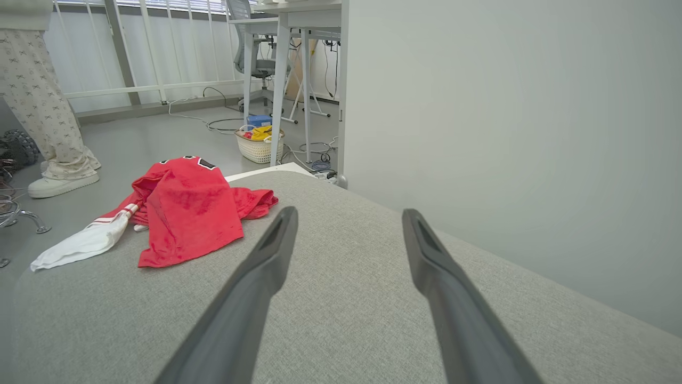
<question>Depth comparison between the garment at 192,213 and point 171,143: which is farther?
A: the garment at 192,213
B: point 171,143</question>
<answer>B: point 171,143</answer>
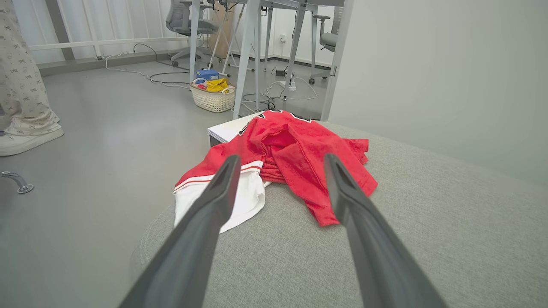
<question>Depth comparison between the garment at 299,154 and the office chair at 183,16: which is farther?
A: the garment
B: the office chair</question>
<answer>B: the office chair</answer>
